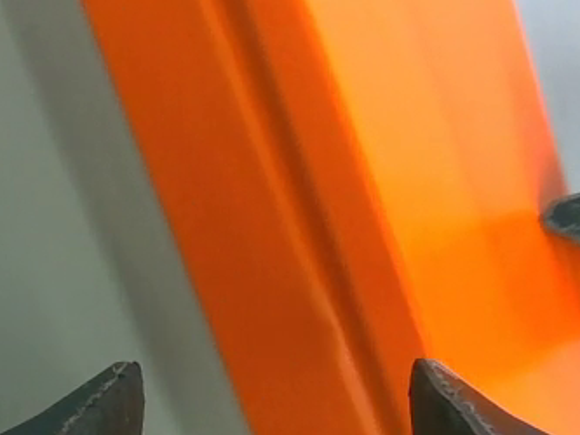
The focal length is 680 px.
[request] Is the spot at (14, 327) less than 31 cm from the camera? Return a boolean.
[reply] True
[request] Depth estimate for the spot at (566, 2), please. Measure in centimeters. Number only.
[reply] 47.4
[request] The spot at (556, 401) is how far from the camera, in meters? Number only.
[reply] 0.246
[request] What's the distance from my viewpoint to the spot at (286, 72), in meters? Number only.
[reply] 0.179
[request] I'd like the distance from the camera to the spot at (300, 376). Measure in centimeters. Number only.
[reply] 19.6
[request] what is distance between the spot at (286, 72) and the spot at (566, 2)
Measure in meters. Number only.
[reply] 0.364
